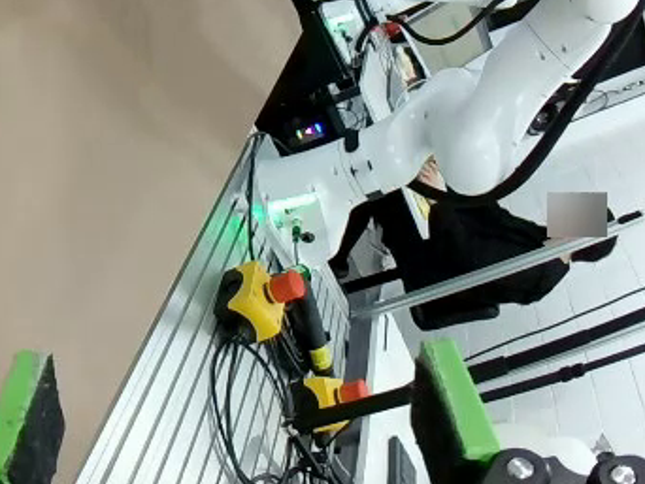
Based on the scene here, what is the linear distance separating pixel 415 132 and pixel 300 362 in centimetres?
39.1

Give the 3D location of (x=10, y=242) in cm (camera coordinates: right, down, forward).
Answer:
(-16.7, 0.2, 34.2)

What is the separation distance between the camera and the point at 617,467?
0.332ft

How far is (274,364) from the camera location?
3.087ft

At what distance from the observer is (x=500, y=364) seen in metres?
0.77

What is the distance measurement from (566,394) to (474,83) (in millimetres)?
2035

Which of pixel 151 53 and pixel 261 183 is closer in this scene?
pixel 151 53

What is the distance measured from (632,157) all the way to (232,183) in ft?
10.69

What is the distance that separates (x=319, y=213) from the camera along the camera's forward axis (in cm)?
109.6

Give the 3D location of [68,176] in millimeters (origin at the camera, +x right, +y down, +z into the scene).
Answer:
(-159, -40, 407)

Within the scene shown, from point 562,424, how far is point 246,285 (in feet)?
6.90

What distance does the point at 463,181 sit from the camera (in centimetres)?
99.3

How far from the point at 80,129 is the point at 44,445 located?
35.1 cm

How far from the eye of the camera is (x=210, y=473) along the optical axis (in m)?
0.71

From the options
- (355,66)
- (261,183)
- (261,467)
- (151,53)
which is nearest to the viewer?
(151,53)

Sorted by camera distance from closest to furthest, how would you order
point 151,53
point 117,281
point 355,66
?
point 117,281, point 151,53, point 355,66

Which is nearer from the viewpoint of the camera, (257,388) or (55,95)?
(55,95)

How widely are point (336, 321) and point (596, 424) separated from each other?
66.86 inches

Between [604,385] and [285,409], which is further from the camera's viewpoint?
[604,385]

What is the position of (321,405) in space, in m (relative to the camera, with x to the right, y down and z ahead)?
(0.002, 0.235, 0.961)

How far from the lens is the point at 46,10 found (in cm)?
43.3

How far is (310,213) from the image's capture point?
109.2 cm

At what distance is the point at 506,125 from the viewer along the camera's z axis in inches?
36.51
